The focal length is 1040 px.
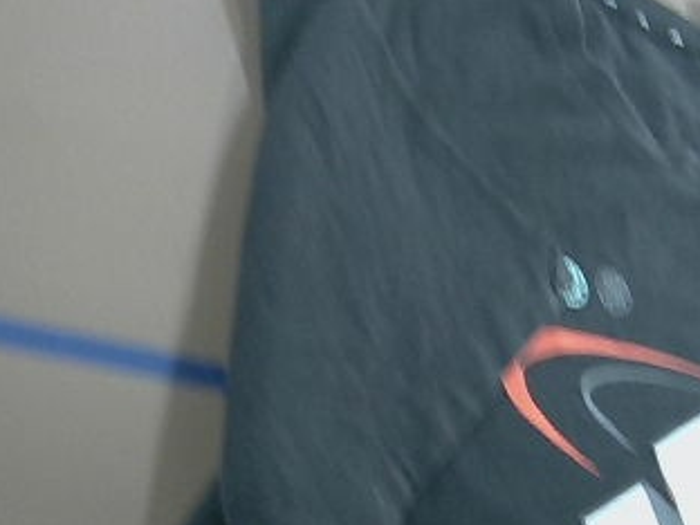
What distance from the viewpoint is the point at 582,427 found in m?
0.418

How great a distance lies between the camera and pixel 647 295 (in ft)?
1.514

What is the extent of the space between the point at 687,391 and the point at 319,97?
20.2 cm

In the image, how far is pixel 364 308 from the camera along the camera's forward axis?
396 millimetres

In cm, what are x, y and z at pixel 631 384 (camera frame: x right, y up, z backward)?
(12.0, -5.2, -43.8)

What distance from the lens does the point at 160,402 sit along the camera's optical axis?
352 mm

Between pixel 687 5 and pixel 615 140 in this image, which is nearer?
pixel 615 140

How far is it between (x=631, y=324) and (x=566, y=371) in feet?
0.149

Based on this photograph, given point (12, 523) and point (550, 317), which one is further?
point (550, 317)

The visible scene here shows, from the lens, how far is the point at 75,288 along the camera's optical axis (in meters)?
0.357

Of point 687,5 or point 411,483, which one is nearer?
point 411,483

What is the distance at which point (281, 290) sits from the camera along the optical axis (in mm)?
384

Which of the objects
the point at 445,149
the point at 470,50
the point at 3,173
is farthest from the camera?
the point at 470,50

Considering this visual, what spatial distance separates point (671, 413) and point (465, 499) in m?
0.115

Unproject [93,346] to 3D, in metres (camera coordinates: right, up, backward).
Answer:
(-0.086, -0.028, -0.351)

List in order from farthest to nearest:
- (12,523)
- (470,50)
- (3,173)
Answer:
(470,50), (3,173), (12,523)

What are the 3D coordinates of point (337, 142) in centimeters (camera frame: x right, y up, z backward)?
(-0.5, 4.8, -42.3)

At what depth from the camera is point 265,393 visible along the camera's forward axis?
0.358 m

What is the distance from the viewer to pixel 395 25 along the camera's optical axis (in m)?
0.460

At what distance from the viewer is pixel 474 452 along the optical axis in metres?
0.392

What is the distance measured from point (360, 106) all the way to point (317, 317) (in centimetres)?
9.9

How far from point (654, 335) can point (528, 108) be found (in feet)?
0.380

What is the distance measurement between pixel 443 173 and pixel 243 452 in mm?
157
